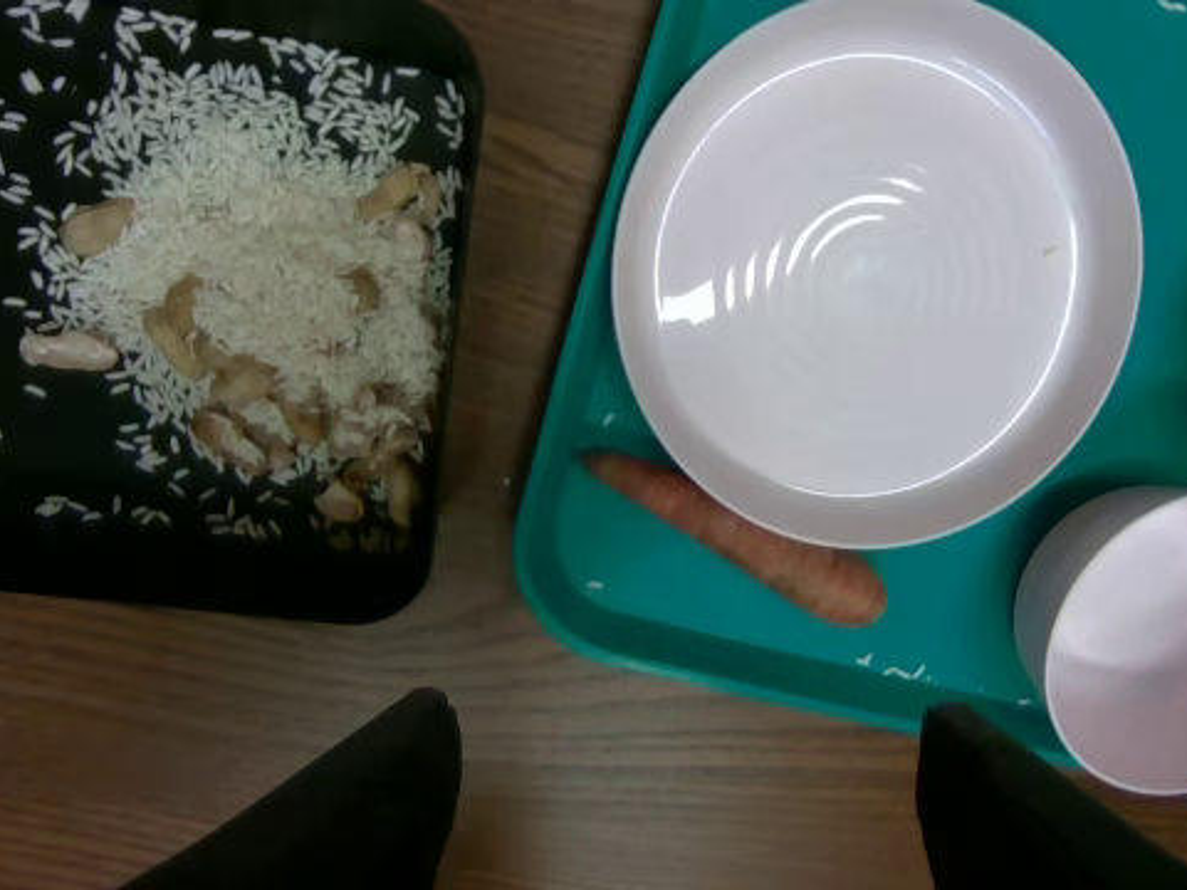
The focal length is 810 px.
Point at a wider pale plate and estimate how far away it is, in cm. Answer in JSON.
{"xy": [879, 243], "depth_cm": 28.6}
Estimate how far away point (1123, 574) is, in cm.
32.5
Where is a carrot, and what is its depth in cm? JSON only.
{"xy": [824, 579], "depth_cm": 28.9}
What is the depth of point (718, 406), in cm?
29.0
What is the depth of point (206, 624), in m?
0.291
